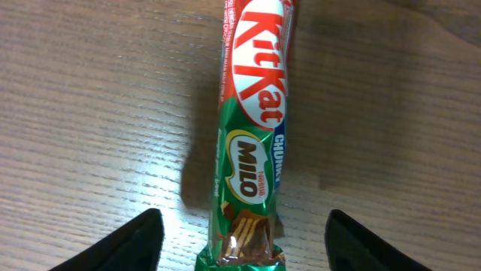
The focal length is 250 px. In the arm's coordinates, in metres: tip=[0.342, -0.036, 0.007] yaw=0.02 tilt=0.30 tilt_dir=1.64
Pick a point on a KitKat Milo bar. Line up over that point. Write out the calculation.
KitKat Milo bar: at (241, 249)
Spot straight below the gripper: (239, 222)
Gap right in the image ≈ 0.001 m
Gap up in the image ≈ -0.010 m
Image right, in the arm's axes = (cos(yaw), sin(yaw)) = (cos(0.02), sin(0.02)) = (1.000, 0.020)
Image up, in the arm's axes = (-sin(yaw), cos(yaw)) = (-0.020, 1.000)
Move = gap right * image right + gap up * image up = 0.001 * (1.000, 0.020) + (-0.010) * (-0.020, 1.000) = (0.001, -0.010) m
New position = tip + move = (0.342, -0.036) + (0.001, -0.010) = (0.343, -0.046) m
Distance to move = sqrt(0.001^2 + (-0.010)^2) = 0.010 m
Lined up before the move (within 0.02 m)? 0.010 < 0.02, so yes
